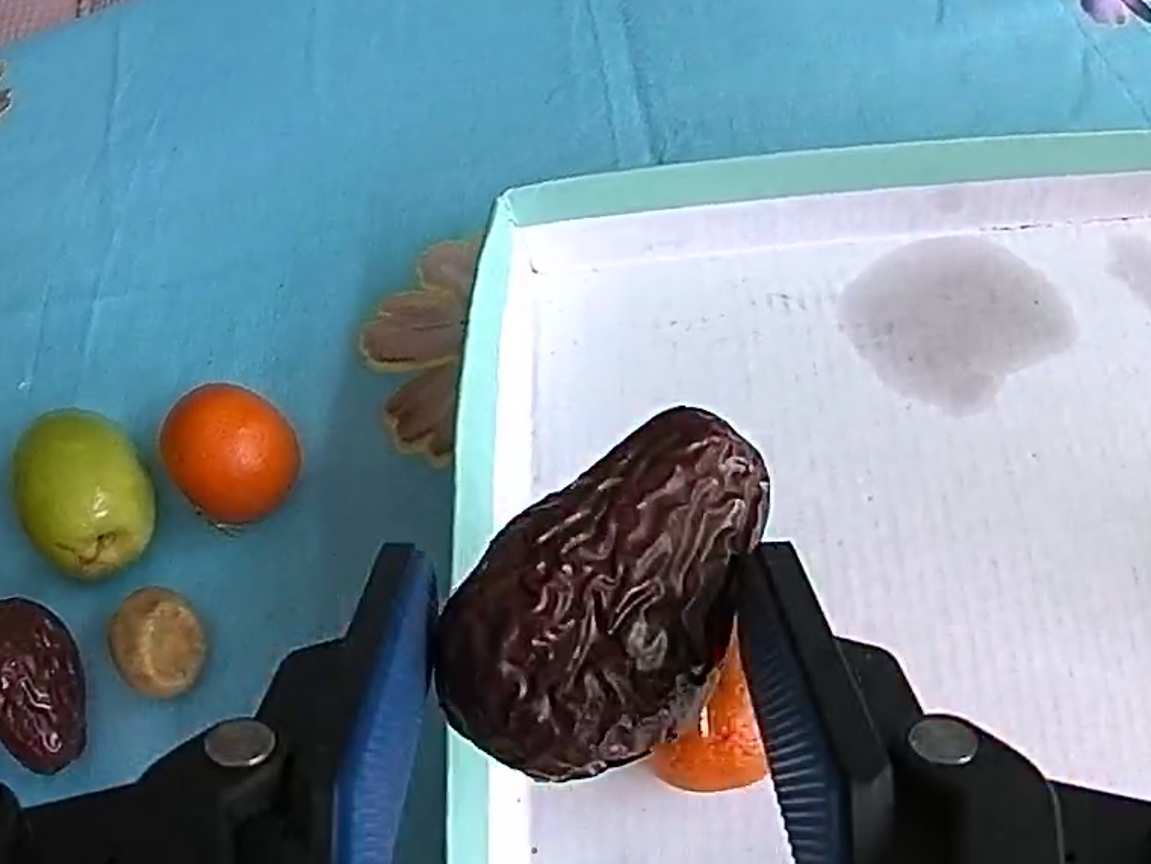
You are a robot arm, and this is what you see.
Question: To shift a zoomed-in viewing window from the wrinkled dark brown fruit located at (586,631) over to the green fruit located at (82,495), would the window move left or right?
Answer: Left

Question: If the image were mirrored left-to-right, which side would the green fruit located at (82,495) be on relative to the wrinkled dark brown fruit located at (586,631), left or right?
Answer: Right

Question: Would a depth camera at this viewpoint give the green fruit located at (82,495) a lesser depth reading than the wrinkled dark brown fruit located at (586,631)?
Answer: No

